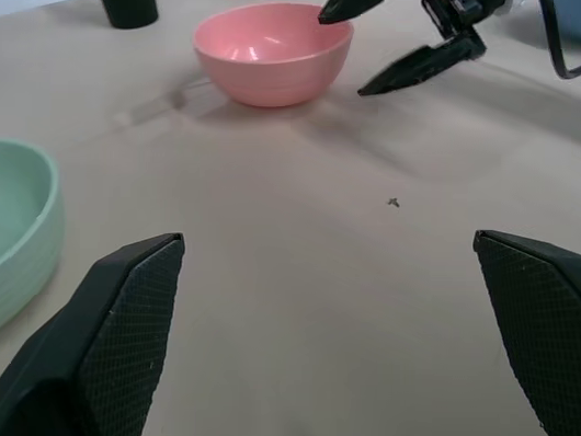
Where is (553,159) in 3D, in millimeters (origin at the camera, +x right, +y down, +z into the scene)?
(181, -40, 295)

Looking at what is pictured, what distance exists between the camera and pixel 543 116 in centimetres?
33.4

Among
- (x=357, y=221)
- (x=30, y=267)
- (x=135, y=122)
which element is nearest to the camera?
(x=30, y=267)

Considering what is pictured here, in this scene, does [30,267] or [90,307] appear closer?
[90,307]

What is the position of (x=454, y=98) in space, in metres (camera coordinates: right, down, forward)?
(0.138, -0.101, 0.362)

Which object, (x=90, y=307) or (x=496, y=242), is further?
(x=496, y=242)

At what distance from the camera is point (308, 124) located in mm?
345

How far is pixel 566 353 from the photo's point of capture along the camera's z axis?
70 mm

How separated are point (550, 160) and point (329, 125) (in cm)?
15.9

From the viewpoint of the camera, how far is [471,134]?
0.32 m

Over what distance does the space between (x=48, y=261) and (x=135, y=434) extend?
6.88 inches

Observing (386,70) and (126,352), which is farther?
(386,70)

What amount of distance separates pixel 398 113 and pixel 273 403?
252 millimetres

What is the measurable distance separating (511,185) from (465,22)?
11.0 centimetres

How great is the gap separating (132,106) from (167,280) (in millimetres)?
338

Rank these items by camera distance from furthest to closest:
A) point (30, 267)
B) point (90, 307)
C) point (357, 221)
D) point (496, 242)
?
point (357, 221) → point (30, 267) → point (496, 242) → point (90, 307)

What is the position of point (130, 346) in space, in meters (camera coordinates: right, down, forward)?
(-0.026, 0.021, 0.071)

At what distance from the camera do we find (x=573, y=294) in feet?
0.23

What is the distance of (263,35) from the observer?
1.366ft

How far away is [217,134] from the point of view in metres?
0.34

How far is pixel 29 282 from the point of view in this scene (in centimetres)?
20.8

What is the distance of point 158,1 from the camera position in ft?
2.02

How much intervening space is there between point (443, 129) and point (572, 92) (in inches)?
5.13
